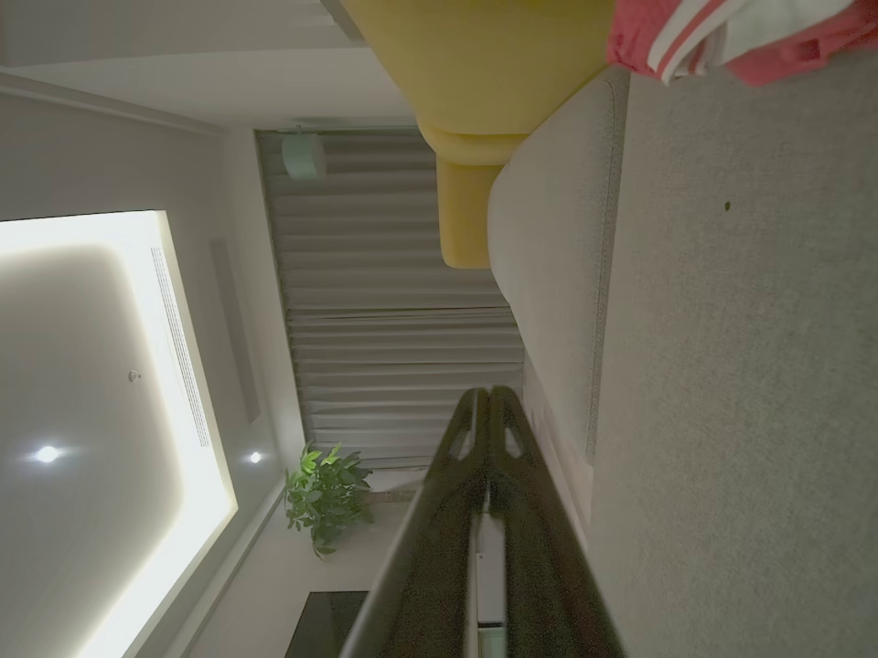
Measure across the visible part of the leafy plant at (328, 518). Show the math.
True span ≈ 71.9 cm
Endpoints: (326, 456), (330, 553)
Span in the image = sqrt((330 - 326)^2 + (553 - 456)^2) = 97 px
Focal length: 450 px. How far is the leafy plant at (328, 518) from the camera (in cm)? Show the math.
Distance = focal length * true span / span in the image = 450 * 71.9 / 97 = 333.6 cm
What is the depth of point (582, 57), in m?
0.57
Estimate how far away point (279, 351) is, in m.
3.77
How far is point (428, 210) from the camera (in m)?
3.50
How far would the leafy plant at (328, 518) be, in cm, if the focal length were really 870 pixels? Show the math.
Distance = focal length * true span / span in the image = 870 * 71.9 / 97 = 644.9 cm
